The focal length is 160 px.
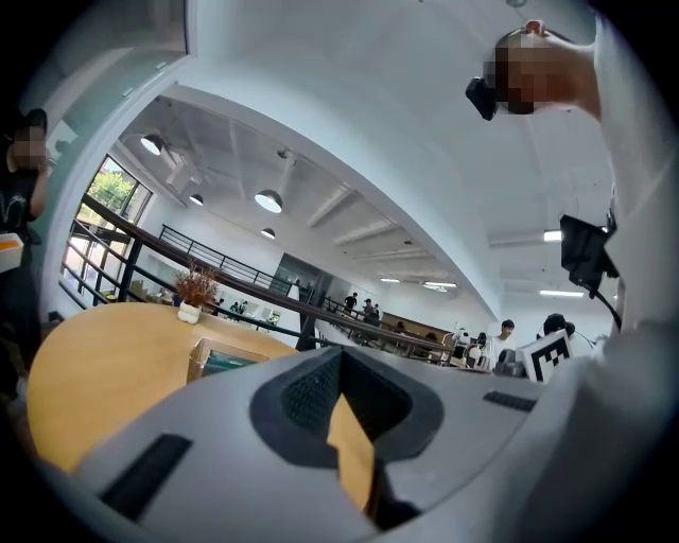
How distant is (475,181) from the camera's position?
6.185ft

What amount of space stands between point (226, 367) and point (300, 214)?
5313mm

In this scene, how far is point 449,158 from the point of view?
5.719 ft

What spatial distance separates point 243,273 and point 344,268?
3.81 metres

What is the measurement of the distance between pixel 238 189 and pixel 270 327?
5.15 meters

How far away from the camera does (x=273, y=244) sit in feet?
17.84

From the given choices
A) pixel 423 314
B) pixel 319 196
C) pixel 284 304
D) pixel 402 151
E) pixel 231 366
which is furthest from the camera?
pixel 423 314

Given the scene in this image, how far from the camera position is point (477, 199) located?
2.10 metres

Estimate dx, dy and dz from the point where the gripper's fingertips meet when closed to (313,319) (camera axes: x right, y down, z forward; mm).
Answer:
(-187, 306, 977)

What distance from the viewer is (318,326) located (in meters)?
4.85

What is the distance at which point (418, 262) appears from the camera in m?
5.07

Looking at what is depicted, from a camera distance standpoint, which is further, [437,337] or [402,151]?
[437,337]

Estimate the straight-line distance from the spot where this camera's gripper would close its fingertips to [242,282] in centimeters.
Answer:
99.5

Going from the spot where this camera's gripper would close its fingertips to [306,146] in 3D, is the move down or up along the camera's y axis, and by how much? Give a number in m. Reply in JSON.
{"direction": "up", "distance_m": 0.949}

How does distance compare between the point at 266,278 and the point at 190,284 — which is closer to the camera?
the point at 190,284

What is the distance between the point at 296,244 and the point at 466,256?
16.960 feet

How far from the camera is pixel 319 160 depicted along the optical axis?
1092 mm

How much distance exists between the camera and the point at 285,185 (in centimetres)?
370.4

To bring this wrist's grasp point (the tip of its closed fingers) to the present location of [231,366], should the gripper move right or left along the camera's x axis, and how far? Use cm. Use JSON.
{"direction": "left", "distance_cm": 27.7}

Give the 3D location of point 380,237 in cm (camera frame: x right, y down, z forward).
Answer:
(124.2, -95.7, 468.5)

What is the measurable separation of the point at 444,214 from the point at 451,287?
4.22 meters

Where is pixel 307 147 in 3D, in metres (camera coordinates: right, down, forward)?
(-0.235, -0.892, 1.005)

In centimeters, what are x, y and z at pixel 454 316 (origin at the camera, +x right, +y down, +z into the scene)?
(400.5, 166.5, 473.5)

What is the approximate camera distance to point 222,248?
461.4 cm

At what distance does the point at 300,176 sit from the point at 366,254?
3.74m

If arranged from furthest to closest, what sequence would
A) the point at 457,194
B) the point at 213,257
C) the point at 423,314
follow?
1. the point at 423,314
2. the point at 213,257
3. the point at 457,194
